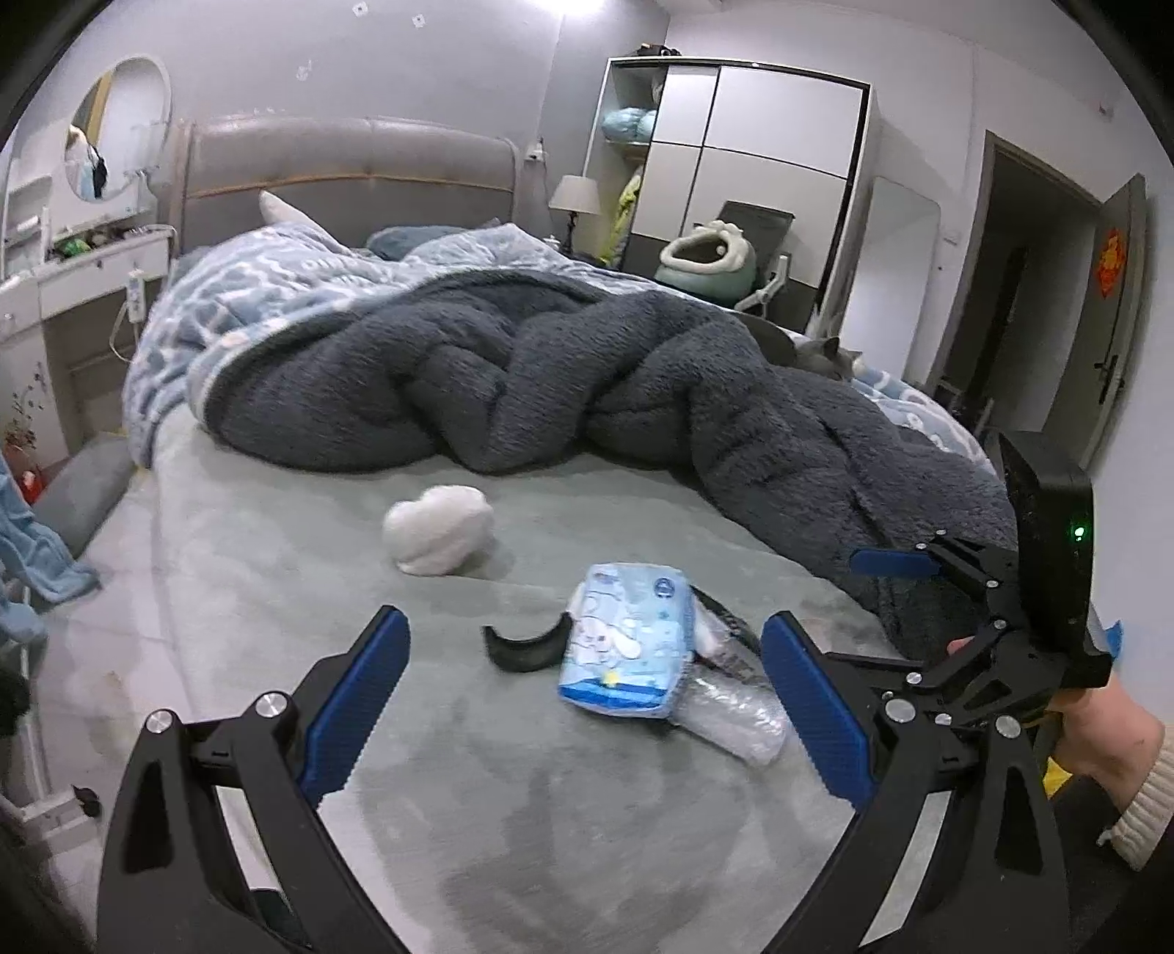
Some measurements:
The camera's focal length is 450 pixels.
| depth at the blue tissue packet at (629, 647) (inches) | 8.3 |
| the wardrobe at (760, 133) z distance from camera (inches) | 61.6 |
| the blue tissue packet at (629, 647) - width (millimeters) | 61 |
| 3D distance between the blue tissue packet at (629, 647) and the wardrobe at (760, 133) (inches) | 94.4 |
